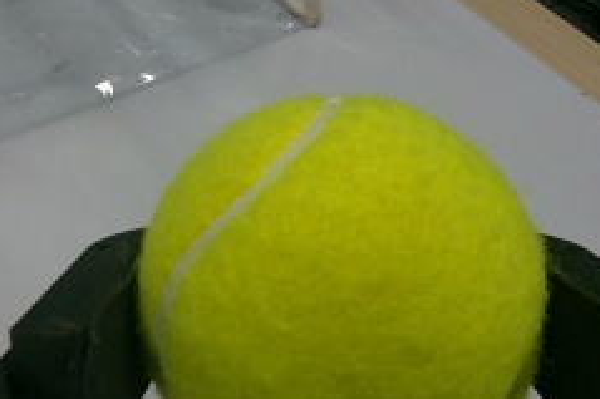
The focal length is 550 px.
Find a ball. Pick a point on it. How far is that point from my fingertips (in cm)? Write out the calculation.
Where the fingertips would meet: at (328, 264), depth ≈ 11.2 cm
Ball: at (345, 297), depth ≈ 6.7 cm
Forward = object depth - fingertip depth = 6.7 - 11.2 = -4.5 cm
Right of the fingertips ≈ -0.1 cm
Down from the fingertips ≈ 0.1 cm
Straight-line distance = √(forward² + right² + down²) = √((-4.5)² + (-0.1)² + 0.1²) = 4.5 cm
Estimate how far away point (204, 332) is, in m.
0.072
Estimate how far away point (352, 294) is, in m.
0.067
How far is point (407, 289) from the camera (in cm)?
6.7
